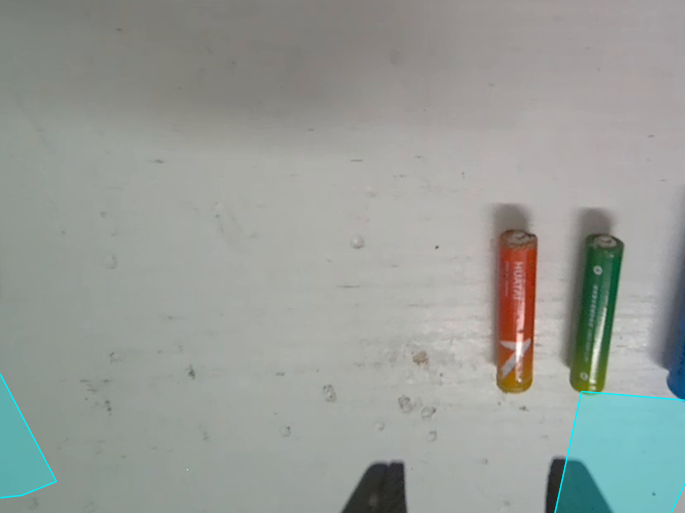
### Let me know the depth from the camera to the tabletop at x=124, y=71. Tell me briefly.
The camera is 13.9 centimeters from the tabletop at x=124, y=71.

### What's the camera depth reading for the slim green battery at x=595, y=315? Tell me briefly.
I'd estimate 14.1 centimeters.

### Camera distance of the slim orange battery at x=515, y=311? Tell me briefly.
Close to 14.2 centimeters.

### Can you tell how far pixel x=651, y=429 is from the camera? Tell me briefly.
That's 16.5 centimeters.

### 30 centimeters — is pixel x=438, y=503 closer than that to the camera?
Yes.

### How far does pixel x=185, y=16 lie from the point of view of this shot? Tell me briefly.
Approximately 13.1 centimeters.

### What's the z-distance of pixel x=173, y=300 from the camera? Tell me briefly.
Its depth is about 16.2 centimeters.

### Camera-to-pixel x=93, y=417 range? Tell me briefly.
It's 18.1 centimeters away.

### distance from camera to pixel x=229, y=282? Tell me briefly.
15.8 centimeters, roughly.

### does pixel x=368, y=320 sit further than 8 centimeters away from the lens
Yes.

